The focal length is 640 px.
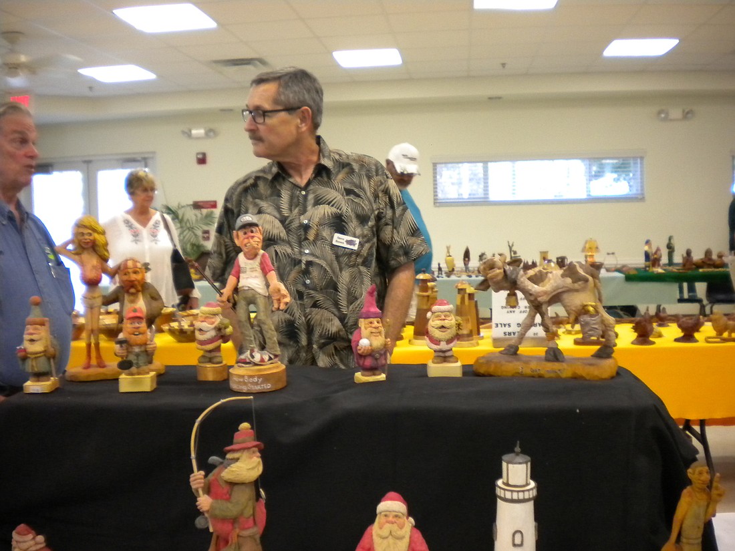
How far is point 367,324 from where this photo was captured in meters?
1.51

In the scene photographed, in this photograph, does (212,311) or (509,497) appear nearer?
(509,497)

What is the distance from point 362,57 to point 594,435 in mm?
6725

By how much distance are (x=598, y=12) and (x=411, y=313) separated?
3.63 meters

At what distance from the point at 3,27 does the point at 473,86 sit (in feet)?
17.9

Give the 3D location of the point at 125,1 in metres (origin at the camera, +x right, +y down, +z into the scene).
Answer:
(-2.02, -2.29, 5.38)

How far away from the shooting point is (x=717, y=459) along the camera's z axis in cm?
385

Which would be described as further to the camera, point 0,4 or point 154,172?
point 154,172

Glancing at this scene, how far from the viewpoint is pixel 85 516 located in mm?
1358

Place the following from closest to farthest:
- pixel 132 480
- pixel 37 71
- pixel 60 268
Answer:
1. pixel 132 480
2. pixel 60 268
3. pixel 37 71

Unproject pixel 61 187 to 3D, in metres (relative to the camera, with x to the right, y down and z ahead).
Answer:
(-4.97, -1.43, 10.45)

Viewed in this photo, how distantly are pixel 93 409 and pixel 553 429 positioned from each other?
0.95 metres

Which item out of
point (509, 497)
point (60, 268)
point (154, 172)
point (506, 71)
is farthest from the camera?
point (154, 172)

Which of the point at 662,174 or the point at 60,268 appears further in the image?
the point at 662,174

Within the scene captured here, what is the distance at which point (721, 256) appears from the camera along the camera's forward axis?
6.68 m

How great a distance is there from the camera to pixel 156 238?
12.0 ft

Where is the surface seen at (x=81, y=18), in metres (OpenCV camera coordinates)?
(-2.56, -2.30, 5.77)

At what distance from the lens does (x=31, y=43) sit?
21.1ft

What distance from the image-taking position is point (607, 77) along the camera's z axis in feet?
27.6

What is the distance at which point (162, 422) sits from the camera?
4.35ft

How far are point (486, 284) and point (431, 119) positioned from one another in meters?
8.01

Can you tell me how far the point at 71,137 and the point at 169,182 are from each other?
181cm

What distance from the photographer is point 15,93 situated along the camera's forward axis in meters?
5.28
